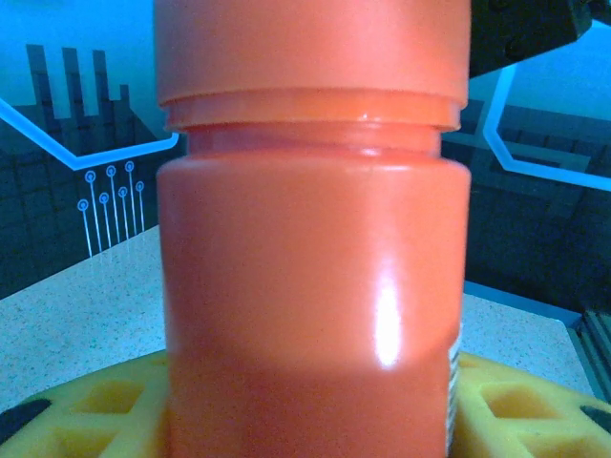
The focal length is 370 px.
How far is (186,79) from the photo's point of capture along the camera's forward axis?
1.98 inches

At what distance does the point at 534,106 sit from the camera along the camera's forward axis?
0.54 metres

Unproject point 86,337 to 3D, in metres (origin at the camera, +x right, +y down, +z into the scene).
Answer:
(-0.251, 0.125, 0.422)

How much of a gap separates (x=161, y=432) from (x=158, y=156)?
66.4 cm

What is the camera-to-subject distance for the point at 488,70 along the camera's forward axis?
120mm

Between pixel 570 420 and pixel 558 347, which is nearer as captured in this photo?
pixel 570 420

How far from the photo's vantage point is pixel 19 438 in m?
0.05

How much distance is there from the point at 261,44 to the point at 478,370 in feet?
0.22

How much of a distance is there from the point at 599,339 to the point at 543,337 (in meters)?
0.09

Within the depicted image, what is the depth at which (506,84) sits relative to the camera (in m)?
0.54

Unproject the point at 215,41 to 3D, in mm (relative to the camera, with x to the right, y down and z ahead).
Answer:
(-11, -24, 47)

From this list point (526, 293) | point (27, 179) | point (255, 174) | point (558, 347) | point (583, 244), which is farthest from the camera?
point (526, 293)

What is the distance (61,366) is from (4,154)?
25.2 cm

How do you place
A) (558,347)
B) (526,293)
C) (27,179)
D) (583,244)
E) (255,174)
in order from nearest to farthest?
1. (255,174)
2. (27,179)
3. (558,347)
4. (583,244)
5. (526,293)

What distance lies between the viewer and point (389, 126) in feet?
0.16

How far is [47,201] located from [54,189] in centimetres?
1.9

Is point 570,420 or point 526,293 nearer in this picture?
point 570,420

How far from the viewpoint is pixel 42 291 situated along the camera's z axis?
0.48m

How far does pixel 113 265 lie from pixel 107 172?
0.468ft

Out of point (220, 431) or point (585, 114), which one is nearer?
point (220, 431)

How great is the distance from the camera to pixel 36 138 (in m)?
0.45

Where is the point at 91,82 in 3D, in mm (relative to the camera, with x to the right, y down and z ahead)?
(-291, -198, 500)

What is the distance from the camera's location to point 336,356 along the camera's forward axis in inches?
1.87
